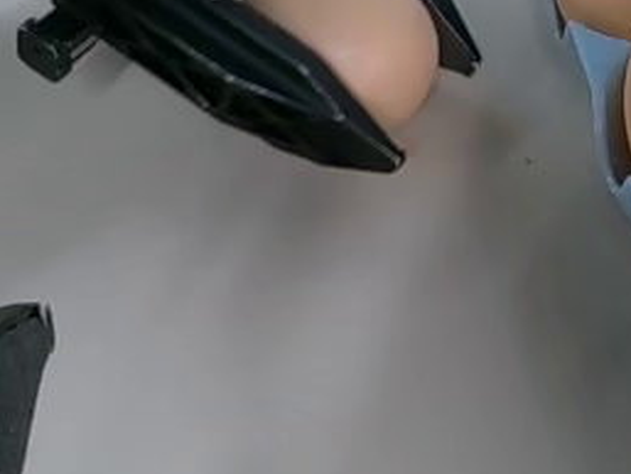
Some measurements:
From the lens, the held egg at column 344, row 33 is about 20.9 centimetres away.
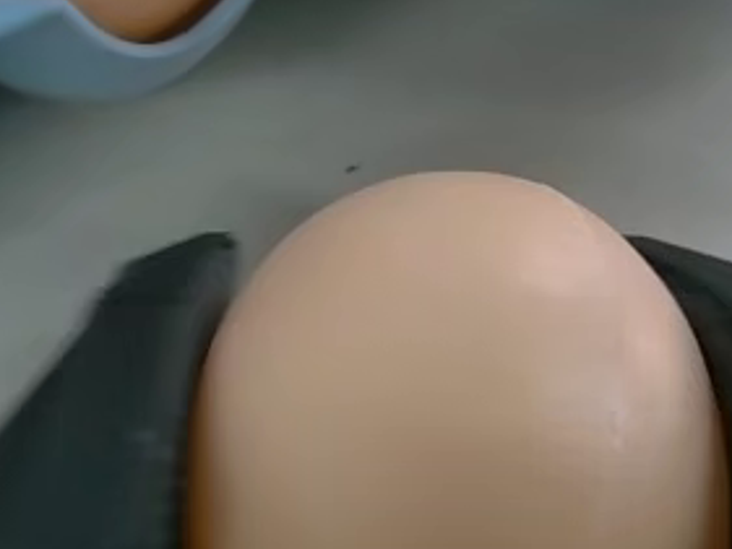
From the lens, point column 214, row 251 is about 9.4 centimetres away.
